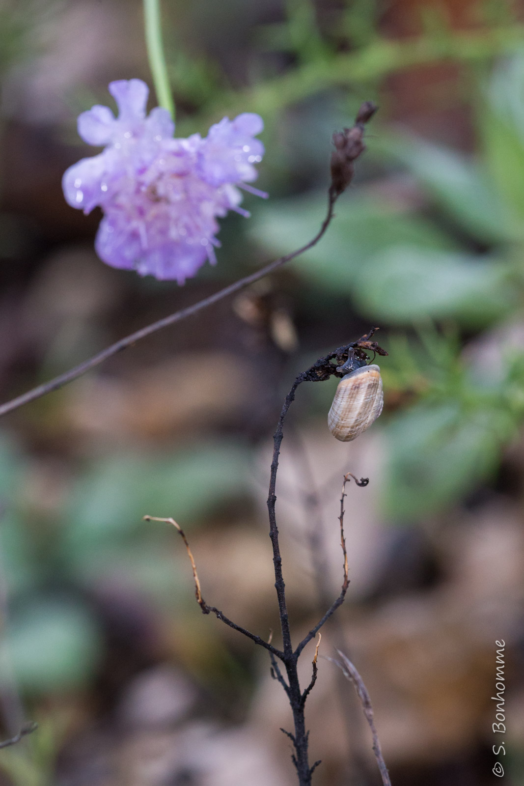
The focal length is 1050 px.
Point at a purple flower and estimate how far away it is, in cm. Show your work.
Location: (159, 183)
Edge pixels: (70, 167), (264, 196)
Size in the image = √((264 - 70)² + (196 - 167)²) = 196 px
True size ≈ 3.3 cm
Depth = focal length · true size / size in the image = 1050 · 3.3 / 196 = 17.7 cm
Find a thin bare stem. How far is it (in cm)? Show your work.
Location: (345, 579)
Edge pixels: (298, 656), (356, 479)
Size in the image = √((356 - 298)² + (656 - 479)²) = 186 px
True size ≈ 2.5 cm
Depth = focal length · true size / size in the image = 1050 · 2.5 / 186 = 14.1 cm
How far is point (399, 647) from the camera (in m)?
0.27
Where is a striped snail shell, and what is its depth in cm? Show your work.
Location: (355, 400)
Edge pixels: (343, 441), (365, 363)
Size in the image = √((365 - 343)² + (441 - 363)²) = 81 px
True size ≈ 1.1 cm
Depth = focal length · true size / size in the image = 1050 · 1.1 / 81 = 14.3 cm
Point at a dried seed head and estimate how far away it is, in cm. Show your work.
Location: (349, 149)
Edge pixels: (331, 194), (369, 100)
Size in the image = √((369 - 331)² + (194 - 100)²) = 101 px
True size ≈ 1.3 cm
Depth = focal length · true size / size in the image = 1050 · 1.3 / 101 = 13.5 cm
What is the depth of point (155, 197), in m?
0.18
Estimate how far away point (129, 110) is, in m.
0.17
